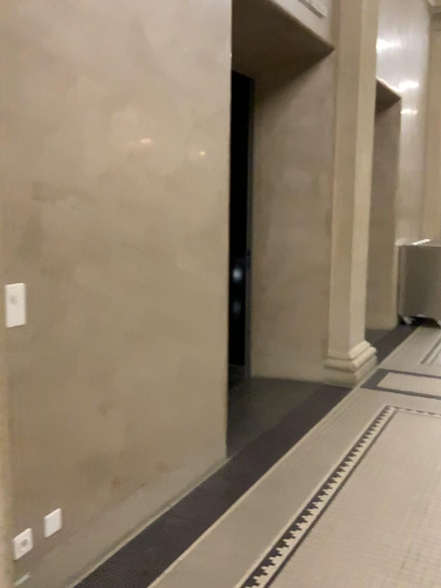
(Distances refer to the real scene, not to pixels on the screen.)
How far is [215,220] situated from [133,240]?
0.77 meters

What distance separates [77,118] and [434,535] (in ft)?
7.85

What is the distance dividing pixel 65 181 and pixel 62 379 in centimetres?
75

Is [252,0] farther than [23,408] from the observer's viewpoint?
Yes

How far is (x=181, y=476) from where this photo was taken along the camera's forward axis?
322cm

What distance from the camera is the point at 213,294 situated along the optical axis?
11.0ft

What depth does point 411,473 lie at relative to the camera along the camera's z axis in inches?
136

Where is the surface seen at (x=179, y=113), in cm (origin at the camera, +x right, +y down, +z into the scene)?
(-20, -87, 291)

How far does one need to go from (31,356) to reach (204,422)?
1.47 meters

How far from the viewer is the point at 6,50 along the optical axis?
1927 millimetres

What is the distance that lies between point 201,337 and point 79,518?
1.15 m

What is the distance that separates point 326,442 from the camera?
388 centimetres

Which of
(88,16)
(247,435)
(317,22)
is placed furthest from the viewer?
(317,22)

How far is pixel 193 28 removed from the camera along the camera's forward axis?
2963mm

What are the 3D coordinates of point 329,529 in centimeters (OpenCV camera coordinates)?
(50, 109, 285)

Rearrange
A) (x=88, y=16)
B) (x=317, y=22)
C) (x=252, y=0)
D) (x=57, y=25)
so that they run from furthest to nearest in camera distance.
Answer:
(x=317, y=22), (x=252, y=0), (x=88, y=16), (x=57, y=25)

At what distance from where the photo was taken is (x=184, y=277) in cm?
308

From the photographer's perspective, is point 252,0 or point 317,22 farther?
point 317,22

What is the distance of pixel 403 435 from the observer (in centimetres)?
399

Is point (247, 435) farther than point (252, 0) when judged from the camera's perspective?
Yes

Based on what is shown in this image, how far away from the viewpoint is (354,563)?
8.51 ft

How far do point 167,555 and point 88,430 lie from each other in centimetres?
66

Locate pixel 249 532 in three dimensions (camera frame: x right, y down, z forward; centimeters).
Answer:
(13, 109, 280)
